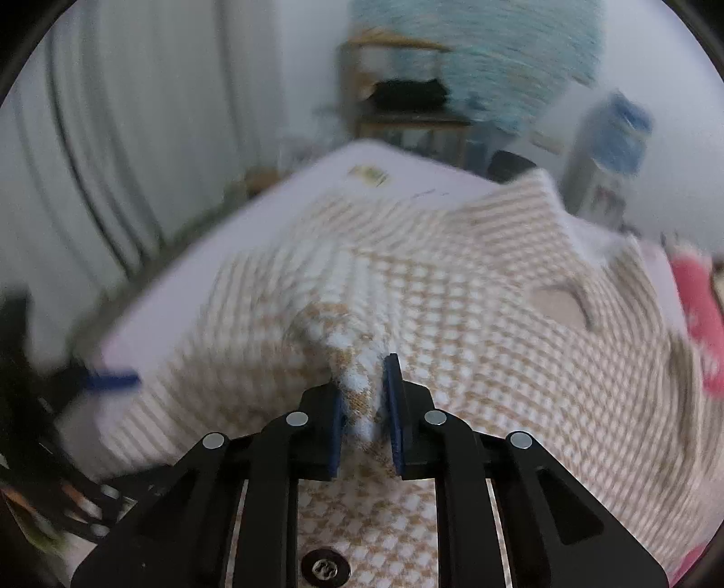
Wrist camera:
How much distance separates the camera from the point at (502, 419) in centimetres? No need to be exact.
Roughly 16 centimetres
How far is the point at (296, 453) from where the picture was taken in centimetres? No need to be exact.
Roughly 7 centimetres
Is it the case that the point at (537, 362) is closer to the camera than the point at (144, 234)?
Yes
Can you tell how far the point at (462, 368) is from the camera in centimetres? No need to be exact.
Roughly 18 centimetres
The point at (239, 98) is how far from the camera in centimetres? No need to be exact.
Roughly 94 centimetres
